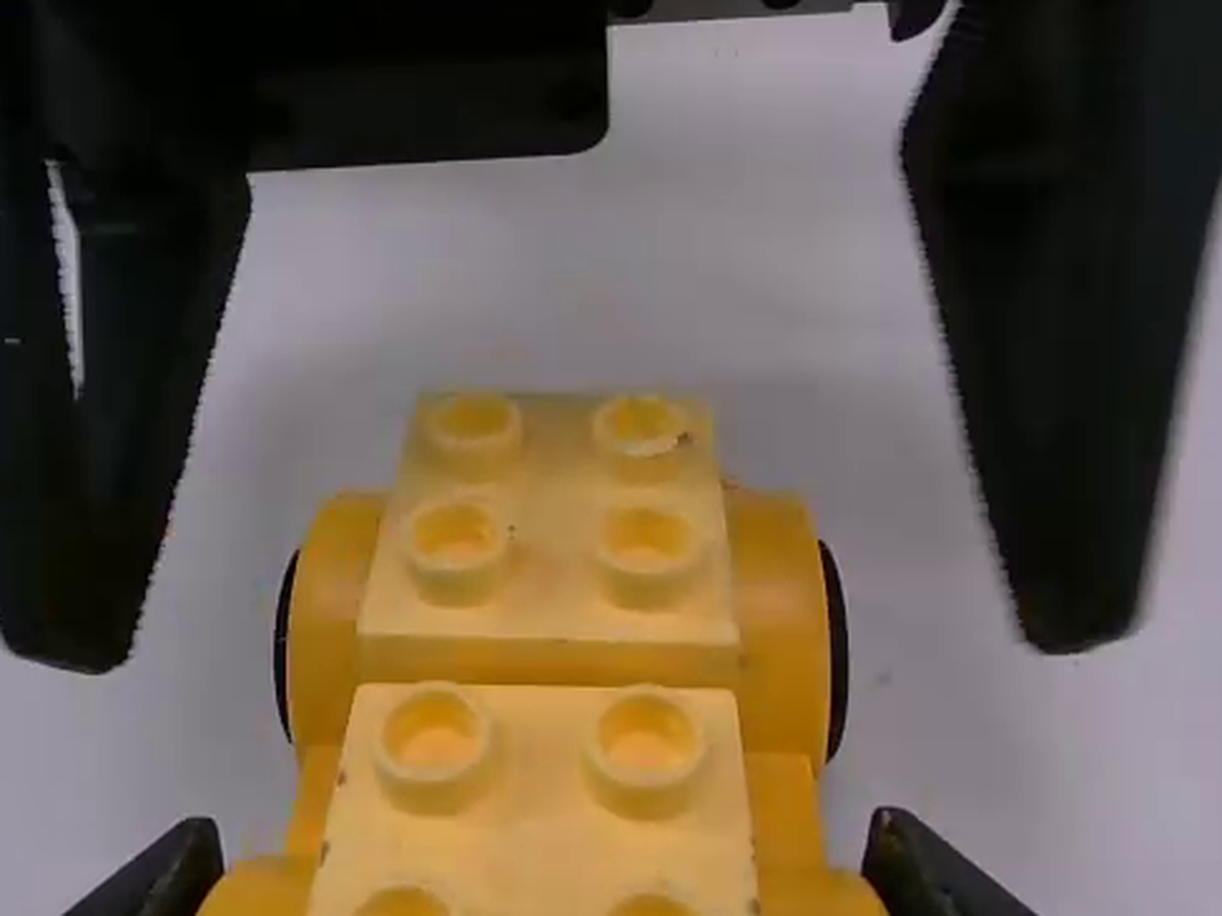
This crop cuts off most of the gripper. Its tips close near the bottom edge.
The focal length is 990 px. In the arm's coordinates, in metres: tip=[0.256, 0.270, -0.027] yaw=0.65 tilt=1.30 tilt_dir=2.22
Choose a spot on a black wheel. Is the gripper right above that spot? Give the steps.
Black wheel: at (839, 646)
Spot straight below the gripper: (547, 871)
Error right in the picture ≈ 0.032 m
Error up in the picture ≈ 0.021 m
Picture right, in the arm's axes = (cos(yaw), sin(yaw)) = (cos(0.65), sin(0.65)) = (0.796, 0.605)
Picture up, in the arm's axes = (-sin(yaw), cos(yaw)) = (-0.605, 0.796)
Move = error right * picture right + error up * picture up = 0.032 * (0.796, 0.605) + 0.021 * (-0.605, 0.796) = (0.013, 0.036) m
New position = tip + move = (0.256, 0.270) + (0.013, 0.036) = (0.269, 0.306) m
Length of the move = sqrt(0.013^2 + 0.036^2) = 0.038 m
Lined up (within 0.02 m)? 0.038 >= 0.02, so no
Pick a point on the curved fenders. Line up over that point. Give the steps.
Curved fenders: at (334, 621)
Spot straight below the gripper: (547, 871)
Error right in the picture ≈ -0.020 m
Error up in the picture ≈ 0.019 m
Picture right, in the arm's axes = (cos(yaw), sin(yaw)) = (cos(0.65), sin(0.65)) = (0.796, 0.605)
Picture up, in the arm's axes = (-sin(yaw), cos(yaw)) = (-0.605, 0.796)
Move = error right * picture right + error up * picture up = -0.020 * (0.796, 0.605) + 0.019 * (-0.605, 0.796) = (-0.027, 0.003) m
New position = tip + move = (0.256, 0.270) + (-0.027, 0.003) = (0.229, 0.273) m
Length of the move = sqrt((-0.027)^2 + 0.003^2) = 0.027 m
Lined up before the move (within 0.02 m)? 0.027 >= 0.02, so no
